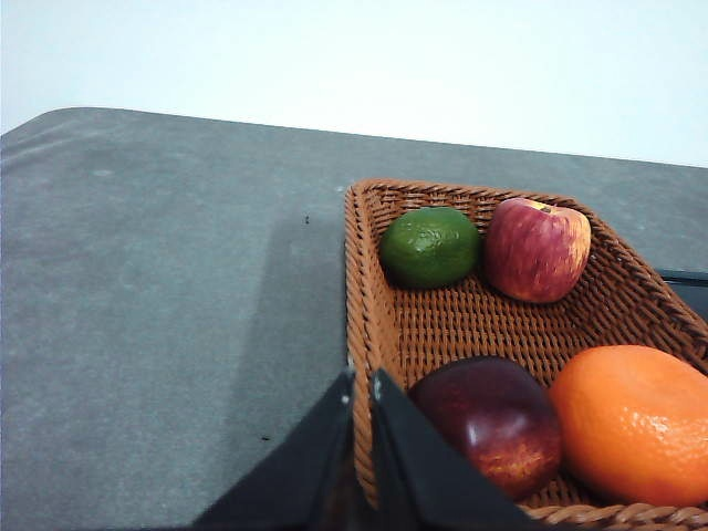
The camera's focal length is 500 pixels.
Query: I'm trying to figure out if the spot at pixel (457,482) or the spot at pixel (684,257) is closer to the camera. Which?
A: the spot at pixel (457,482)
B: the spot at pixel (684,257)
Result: A
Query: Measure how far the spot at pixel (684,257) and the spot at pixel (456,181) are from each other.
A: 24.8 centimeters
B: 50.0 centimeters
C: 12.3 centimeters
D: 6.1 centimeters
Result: A
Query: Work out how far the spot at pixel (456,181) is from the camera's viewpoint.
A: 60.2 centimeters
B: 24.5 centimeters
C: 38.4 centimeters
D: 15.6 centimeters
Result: A
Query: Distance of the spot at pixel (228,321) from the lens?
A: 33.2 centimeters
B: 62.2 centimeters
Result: A
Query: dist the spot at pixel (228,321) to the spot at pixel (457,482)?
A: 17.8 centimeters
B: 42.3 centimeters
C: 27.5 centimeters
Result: C
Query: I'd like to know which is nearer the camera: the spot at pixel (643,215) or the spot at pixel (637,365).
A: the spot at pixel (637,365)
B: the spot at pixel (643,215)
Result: A
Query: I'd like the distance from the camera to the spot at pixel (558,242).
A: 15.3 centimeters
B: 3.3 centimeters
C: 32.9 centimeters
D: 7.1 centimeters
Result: C
